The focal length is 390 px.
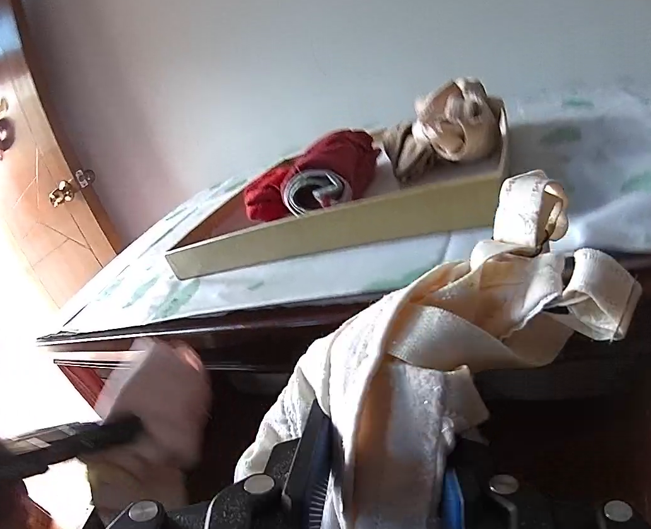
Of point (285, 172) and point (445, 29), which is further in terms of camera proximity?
point (445, 29)

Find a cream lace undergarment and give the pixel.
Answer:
(436, 341)

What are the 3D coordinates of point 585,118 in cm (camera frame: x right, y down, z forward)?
(28.3, -17.6, 34.4)

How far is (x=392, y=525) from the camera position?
0.260 ft

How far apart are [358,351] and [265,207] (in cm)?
30.8

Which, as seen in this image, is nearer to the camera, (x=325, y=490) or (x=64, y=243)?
(x=325, y=490)

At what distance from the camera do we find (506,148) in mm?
252

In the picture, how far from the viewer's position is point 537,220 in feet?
0.35

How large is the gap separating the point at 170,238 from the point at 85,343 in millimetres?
237

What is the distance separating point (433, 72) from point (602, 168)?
0.49 meters

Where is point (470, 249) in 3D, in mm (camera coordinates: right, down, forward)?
(77, -9, 198)

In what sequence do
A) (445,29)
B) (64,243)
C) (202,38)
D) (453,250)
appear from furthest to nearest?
(64,243) > (202,38) > (445,29) > (453,250)

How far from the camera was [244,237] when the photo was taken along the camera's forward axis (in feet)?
0.97

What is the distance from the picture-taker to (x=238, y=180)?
2.564ft

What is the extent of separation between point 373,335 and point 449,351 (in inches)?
0.80

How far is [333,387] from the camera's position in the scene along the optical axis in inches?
3.97

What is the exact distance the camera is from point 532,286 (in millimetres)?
101

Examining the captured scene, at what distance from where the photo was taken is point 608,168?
0.723 ft

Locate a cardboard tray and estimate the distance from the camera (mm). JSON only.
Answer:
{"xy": [333, 235], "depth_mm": 262}
